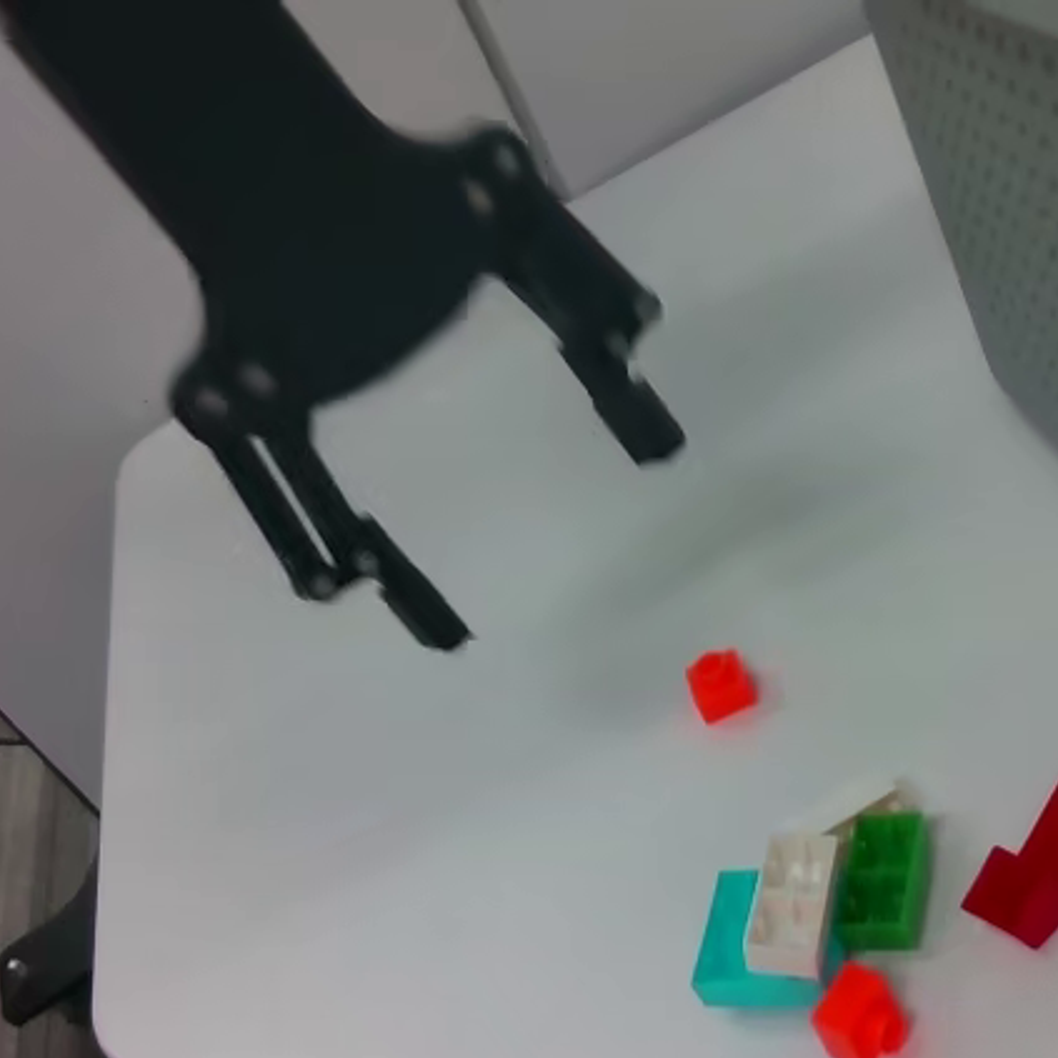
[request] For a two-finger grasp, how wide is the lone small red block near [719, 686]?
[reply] 18 mm
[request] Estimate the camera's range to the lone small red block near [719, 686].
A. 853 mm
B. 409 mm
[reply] B
